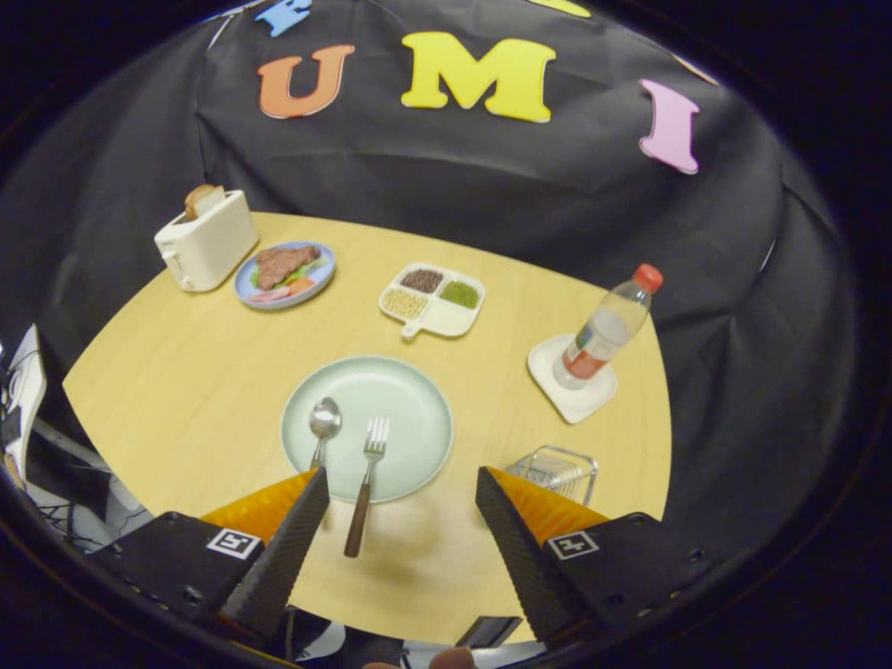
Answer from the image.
Between the white coaster at 572,383 and the fork at 367,478, the one that comes first in depth is the fork.
Between the spoon at 322,422 and the white toaster at 207,241, the one that comes first in depth is the spoon.
Between the divided snack dish at 433,298 and the pale green plate at 407,409, the one that comes first in depth is the pale green plate.
The width across the divided snack dish at 433,298 works out to 16.2 cm.
